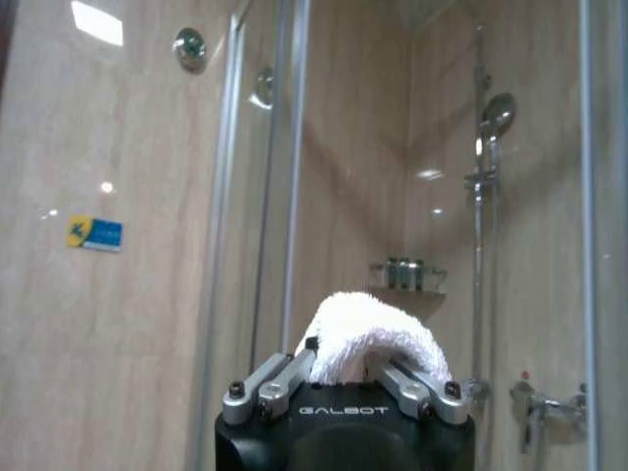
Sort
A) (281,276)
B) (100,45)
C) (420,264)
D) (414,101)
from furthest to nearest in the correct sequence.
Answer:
(414,101) > (420,264) > (100,45) > (281,276)

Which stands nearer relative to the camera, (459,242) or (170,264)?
(170,264)

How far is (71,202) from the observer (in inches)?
32.65

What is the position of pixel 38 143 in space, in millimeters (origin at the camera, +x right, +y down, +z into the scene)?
(-691, -171, 803)

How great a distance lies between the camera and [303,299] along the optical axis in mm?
1141

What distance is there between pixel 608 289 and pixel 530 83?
2.566ft

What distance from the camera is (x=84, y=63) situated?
86.2cm

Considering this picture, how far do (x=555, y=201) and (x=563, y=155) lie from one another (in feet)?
0.348

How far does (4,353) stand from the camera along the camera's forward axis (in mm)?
745

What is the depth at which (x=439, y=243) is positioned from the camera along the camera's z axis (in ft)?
4.195

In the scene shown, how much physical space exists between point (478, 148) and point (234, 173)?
0.880 m

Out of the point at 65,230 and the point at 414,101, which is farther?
the point at 414,101

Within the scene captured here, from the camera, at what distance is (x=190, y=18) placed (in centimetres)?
101.3

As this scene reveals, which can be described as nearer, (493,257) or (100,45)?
(100,45)

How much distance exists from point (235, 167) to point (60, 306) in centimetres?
53.8

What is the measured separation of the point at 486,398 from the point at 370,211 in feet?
2.170

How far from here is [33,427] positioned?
759 mm

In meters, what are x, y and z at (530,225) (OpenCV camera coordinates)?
(0.683, -0.024, 0.999)

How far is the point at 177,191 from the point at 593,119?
3.222 ft

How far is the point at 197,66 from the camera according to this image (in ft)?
3.324

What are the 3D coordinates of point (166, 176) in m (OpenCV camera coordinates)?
(-0.436, -0.131, 0.950)

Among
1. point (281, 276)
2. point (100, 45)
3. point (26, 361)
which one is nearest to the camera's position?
point (281, 276)

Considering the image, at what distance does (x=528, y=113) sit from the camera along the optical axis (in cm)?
105.8
